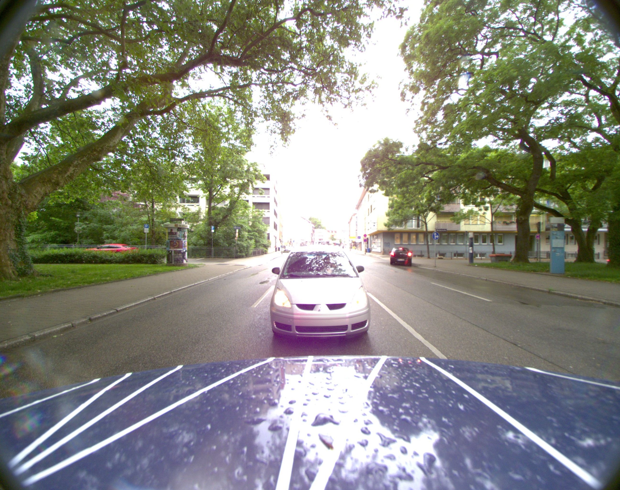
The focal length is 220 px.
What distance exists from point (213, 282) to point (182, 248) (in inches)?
218

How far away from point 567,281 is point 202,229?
30.9 m

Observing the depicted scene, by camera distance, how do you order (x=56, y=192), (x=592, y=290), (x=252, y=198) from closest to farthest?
1. (x=592, y=290)
2. (x=56, y=192)
3. (x=252, y=198)

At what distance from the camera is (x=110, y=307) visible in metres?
5.94

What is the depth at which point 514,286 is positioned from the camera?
8.86 m

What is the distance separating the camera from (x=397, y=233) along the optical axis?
1369 inches

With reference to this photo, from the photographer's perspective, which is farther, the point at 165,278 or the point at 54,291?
the point at 165,278

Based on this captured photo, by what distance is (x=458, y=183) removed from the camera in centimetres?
1826

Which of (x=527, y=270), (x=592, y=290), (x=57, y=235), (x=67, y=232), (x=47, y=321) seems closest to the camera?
(x=47, y=321)

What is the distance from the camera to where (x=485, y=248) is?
3504cm

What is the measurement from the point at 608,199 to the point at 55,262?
1299 inches

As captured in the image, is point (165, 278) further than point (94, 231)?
No

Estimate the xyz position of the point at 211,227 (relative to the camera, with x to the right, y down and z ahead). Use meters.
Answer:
(-11.49, -2.29, 25.12)

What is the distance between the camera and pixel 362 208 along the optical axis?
6559cm

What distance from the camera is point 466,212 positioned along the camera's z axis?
111 feet

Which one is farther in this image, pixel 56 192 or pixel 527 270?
pixel 527 270

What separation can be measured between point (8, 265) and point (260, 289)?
787 centimetres

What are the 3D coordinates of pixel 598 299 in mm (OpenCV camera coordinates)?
(8791, 1604, 6658)

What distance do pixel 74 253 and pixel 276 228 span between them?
4083 cm

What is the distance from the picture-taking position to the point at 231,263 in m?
19.3

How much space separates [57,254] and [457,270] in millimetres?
27934

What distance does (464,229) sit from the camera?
111 ft

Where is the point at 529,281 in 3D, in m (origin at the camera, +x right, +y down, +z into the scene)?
(9.84, 1.52, 9.83)
